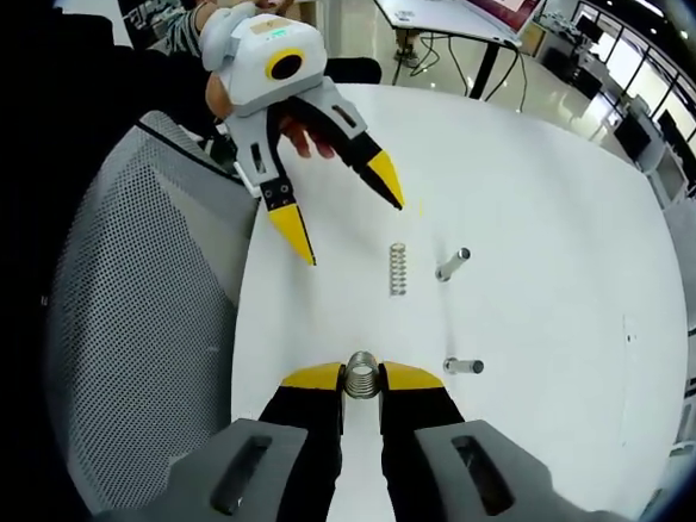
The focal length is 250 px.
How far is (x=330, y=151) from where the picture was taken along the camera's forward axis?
221 millimetres

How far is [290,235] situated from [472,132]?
0.361 metres

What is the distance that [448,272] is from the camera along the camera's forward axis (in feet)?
0.759

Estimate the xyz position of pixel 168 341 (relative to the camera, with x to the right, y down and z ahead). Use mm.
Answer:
(-170, 77, 186)

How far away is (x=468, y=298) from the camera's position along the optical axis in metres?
0.244

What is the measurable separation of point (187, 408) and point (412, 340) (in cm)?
24.3

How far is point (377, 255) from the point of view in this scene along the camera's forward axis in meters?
0.264

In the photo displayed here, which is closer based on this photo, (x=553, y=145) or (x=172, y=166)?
(x=172, y=166)

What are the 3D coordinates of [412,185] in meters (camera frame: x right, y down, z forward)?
(0.081, -0.095, 0.300)

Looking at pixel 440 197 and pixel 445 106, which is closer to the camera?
pixel 440 197

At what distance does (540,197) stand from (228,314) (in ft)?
1.526

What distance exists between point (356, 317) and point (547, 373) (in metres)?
0.241

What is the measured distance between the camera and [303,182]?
30.3 centimetres

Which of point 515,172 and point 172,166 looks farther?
point 515,172

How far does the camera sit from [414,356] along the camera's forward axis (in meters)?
0.223

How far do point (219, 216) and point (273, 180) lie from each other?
0.414 feet

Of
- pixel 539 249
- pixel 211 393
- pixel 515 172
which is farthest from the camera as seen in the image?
pixel 515 172

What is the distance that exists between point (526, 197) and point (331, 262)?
299mm

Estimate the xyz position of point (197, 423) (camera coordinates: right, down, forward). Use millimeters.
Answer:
(-162, 175, 192)

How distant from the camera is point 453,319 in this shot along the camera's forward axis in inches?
9.29

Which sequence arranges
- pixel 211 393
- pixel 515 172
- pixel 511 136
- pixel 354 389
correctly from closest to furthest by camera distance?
pixel 354 389
pixel 211 393
pixel 515 172
pixel 511 136

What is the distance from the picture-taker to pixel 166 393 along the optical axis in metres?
0.169

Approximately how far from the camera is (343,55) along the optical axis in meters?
1.711
